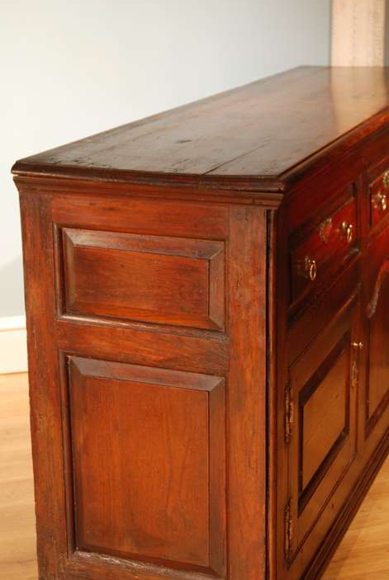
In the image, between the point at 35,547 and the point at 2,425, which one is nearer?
the point at 35,547

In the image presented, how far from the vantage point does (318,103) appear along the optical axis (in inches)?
125

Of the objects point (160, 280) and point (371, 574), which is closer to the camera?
point (160, 280)

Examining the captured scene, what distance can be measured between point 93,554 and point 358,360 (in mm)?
889

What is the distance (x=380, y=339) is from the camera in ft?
10.5

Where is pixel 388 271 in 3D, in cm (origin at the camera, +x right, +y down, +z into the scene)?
(56, -5, 321)

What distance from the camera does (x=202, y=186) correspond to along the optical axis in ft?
7.07

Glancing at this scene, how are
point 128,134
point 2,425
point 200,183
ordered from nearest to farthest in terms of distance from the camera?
point 200,183
point 128,134
point 2,425

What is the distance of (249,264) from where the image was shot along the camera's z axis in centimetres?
216

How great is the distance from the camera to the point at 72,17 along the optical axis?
3986 mm

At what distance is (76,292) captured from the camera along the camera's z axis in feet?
7.72

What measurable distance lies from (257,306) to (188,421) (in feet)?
1.03

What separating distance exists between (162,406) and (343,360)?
2.09ft

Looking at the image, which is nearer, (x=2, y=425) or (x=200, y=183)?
(x=200, y=183)

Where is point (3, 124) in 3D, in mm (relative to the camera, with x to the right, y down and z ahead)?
(-685, -593, 4033)

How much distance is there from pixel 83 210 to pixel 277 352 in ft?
1.60

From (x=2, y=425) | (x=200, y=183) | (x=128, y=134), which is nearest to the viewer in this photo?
(x=200, y=183)

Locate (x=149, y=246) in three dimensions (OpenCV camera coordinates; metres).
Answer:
(-0.09, -0.09, 2.26)

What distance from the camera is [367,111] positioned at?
297 centimetres

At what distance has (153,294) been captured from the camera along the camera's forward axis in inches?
90.0

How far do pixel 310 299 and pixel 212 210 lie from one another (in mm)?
402

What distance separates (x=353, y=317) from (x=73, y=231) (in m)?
0.87

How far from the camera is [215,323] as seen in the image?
88.8 inches
